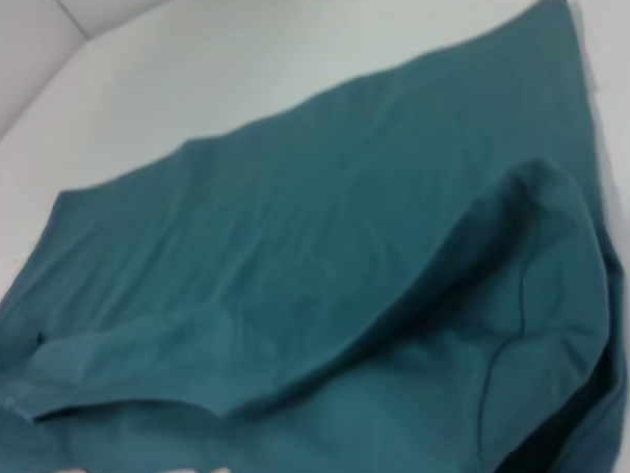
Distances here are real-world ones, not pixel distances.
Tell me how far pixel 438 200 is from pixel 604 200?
93 millimetres

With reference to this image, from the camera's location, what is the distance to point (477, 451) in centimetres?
25.0

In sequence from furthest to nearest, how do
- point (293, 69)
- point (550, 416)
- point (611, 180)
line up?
1. point (293, 69)
2. point (611, 180)
3. point (550, 416)

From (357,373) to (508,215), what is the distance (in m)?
0.109

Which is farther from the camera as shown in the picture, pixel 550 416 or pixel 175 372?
pixel 175 372

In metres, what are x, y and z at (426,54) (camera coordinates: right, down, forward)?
(0.091, -0.148, 0.514)

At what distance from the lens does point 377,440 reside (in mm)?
281

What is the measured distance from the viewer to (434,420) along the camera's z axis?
27.2 centimetres

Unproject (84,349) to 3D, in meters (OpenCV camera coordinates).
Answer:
(-0.166, 0.082, 0.458)

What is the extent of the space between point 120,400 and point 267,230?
15.0 centimetres

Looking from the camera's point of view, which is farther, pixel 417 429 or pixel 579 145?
pixel 579 145

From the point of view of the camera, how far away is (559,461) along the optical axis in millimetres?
237

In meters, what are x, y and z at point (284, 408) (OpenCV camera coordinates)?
(-0.016, 0.089, 0.327)

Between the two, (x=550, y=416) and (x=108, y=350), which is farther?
(x=108, y=350)

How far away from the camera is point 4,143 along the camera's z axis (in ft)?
3.273

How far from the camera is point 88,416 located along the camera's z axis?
0.408 meters

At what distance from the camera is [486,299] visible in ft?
0.999

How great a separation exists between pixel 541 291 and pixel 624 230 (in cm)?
5.3

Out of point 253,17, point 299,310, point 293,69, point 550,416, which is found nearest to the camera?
point 550,416

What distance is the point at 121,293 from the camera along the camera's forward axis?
494 mm

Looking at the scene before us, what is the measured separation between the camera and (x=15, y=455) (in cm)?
41.9

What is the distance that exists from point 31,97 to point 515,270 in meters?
1.033

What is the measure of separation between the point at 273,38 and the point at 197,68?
118 mm
